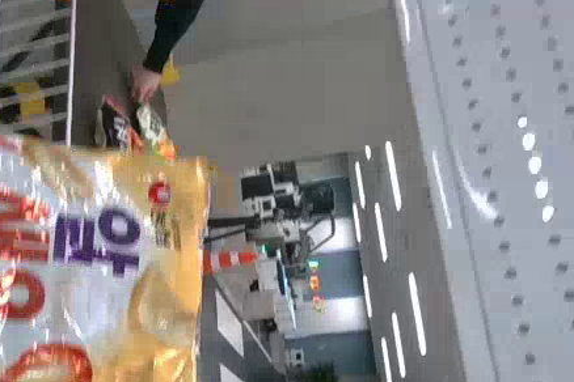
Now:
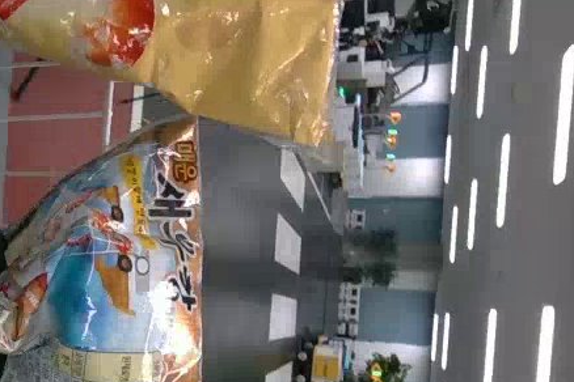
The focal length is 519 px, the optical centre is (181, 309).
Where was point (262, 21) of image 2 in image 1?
[154, 367]
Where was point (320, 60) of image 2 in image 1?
[189, 378]
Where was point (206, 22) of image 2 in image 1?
[121, 373]
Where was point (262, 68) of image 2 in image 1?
out of view
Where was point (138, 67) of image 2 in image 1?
out of view
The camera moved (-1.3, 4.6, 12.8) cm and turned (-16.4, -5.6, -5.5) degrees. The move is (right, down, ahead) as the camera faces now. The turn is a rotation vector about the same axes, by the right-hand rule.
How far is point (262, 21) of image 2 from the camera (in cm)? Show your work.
Same point in image 1: (154, 367)
Lens distortion: small
Without the rotation = (154, 367) rotated by (16.4, 5.6, 5.5) degrees = (207, 217)
Shift in y = 217 - 21 = 196 px
Pixels from centre = 217 - 309 = -92 px
Depth = (focal length * move down - pixels from centre * move ahead) / shift = (519 * 4.6 - (-92) * 12.8) / 196 = (2387.4 - (-1177.6)) / 196 = 3565 / 196 = 18.2 cm
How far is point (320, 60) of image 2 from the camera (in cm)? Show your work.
Same point in image 1: (189, 378)
Lens distortion: small
Without the rotation = (189, 378) rotated by (16.4, 5.6, 5.5) degrees = (241, 231)
Shift in y = 231 - 60 = 171 px
Pixels from centre = 231 - 309 = -78 px
Depth = (focal length * move down - pixels from centre * move ahead) / shift = (519 * 4.6 - (-78) * 12.8) / 171 = (2387.4 - (-998.4)) / 171 = 3385.8 / 171 = 19.8 cm
